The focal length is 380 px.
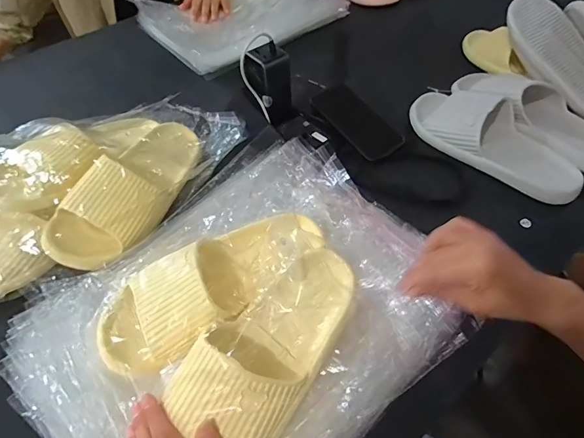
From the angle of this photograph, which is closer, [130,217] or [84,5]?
[130,217]

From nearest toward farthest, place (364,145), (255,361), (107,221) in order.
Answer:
1. (255,361)
2. (107,221)
3. (364,145)

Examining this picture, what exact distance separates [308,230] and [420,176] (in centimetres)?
22.5

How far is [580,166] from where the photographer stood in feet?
1.792

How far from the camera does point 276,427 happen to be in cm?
34.1

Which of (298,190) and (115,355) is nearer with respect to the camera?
(115,355)

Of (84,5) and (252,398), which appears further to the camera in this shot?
(84,5)

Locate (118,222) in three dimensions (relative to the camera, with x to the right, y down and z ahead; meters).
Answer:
(-0.217, 0.004, 0.472)

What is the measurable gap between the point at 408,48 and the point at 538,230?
49.6cm

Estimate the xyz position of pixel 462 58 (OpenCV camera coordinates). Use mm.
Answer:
(353, -333, 773)

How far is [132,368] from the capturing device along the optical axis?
37.3 cm

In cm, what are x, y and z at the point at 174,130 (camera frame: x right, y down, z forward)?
(-18.2, -13.7, 57.8)

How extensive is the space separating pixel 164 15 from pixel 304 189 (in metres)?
0.629

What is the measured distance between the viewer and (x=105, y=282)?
0.430 metres

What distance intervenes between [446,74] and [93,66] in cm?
75.1

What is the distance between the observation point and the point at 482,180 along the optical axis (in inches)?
22.05

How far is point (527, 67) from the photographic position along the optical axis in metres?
0.646

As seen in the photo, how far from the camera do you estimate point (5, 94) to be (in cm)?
78.4

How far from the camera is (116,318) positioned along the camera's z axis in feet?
1.297

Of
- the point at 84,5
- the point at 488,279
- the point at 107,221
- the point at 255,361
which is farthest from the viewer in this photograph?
the point at 84,5

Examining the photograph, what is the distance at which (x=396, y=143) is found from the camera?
0.586 metres

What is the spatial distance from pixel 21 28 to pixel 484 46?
1.312m

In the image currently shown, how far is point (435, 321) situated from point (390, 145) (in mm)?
296
